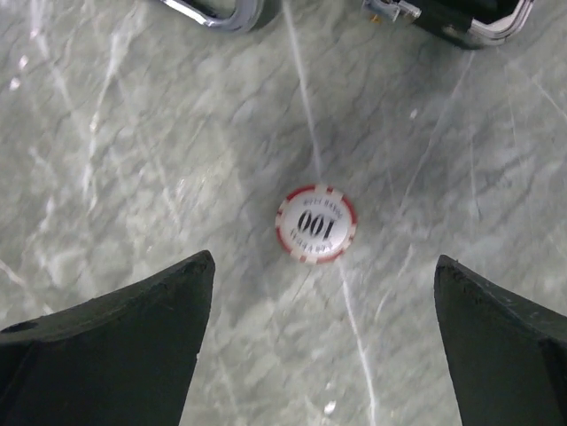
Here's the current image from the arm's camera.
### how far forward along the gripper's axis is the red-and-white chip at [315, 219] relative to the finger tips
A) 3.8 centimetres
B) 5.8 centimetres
A

